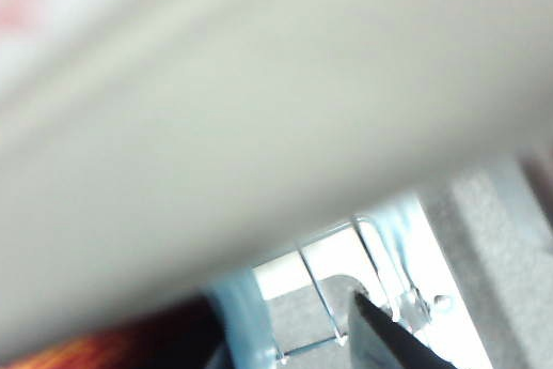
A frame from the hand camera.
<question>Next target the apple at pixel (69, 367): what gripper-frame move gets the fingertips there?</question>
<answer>That's 5.4 centimeters left, 0.2 centimeters down and 2.3 centimeters back.</answer>
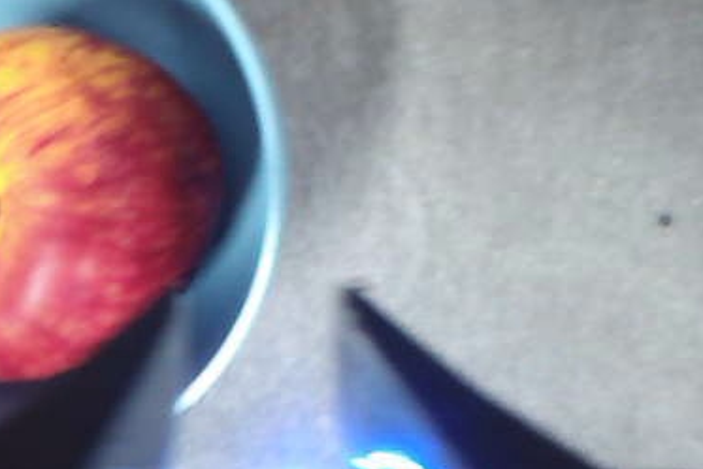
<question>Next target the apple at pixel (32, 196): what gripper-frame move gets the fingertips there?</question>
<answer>That's 4.4 centimeters left, 0.5 centimeters up and 3.2 centimeters forward.</answer>
